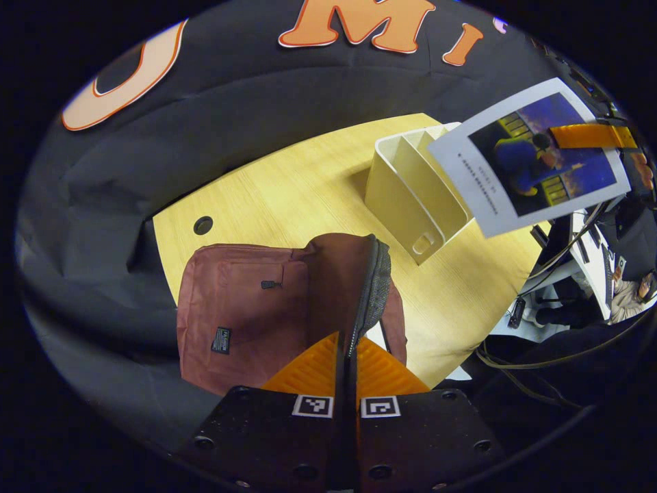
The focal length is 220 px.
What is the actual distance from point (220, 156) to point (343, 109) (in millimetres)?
386

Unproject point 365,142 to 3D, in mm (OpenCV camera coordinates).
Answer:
(117, -393, 649)

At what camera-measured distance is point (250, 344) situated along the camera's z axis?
0.31m

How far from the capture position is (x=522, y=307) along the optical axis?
96.9 cm

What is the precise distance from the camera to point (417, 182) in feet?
1.42

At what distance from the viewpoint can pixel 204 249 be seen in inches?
13.66

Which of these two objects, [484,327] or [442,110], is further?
[442,110]

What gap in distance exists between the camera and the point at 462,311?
0.41m

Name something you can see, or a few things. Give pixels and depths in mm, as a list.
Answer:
- cream bookshelf (414, 195): 355 mm
- wooden table (315, 185): 557 mm

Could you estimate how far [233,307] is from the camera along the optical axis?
33.4cm

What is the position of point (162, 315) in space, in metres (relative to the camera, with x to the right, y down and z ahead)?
(-0.472, 0.214, 0.459)

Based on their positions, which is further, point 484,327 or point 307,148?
point 307,148

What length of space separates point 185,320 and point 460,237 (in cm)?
64.6

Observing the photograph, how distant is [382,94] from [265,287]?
2.292ft

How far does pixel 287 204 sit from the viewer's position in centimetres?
52.8

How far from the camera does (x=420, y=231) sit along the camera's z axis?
1.297 ft

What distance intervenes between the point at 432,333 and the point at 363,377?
1.277 ft

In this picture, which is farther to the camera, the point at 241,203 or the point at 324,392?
the point at 241,203
